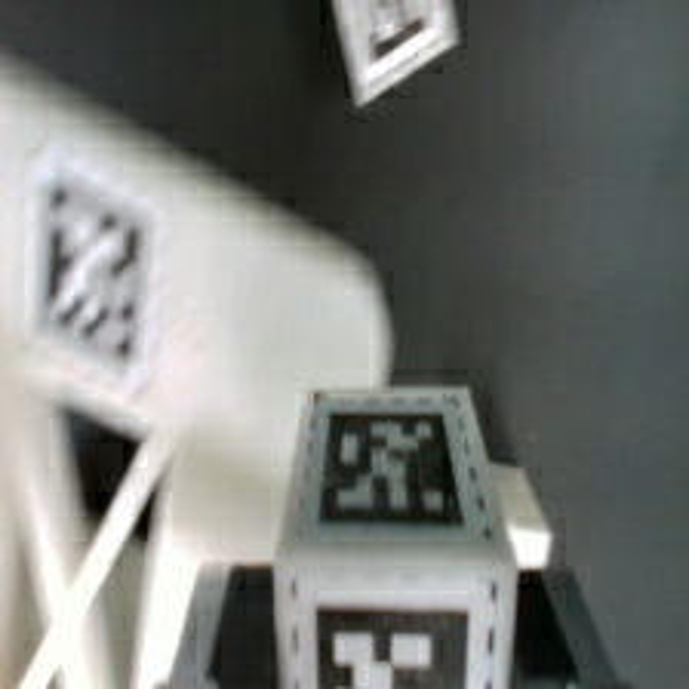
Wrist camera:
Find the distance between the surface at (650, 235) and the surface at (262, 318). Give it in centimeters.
About 17.0cm.
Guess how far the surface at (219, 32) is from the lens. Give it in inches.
That's 7.0in.
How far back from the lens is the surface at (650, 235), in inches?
Approximately 7.8in.
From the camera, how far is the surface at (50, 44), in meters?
About 0.177m from the camera.
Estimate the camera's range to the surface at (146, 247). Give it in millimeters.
About 105mm from the camera.
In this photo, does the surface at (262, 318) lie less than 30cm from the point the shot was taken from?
yes
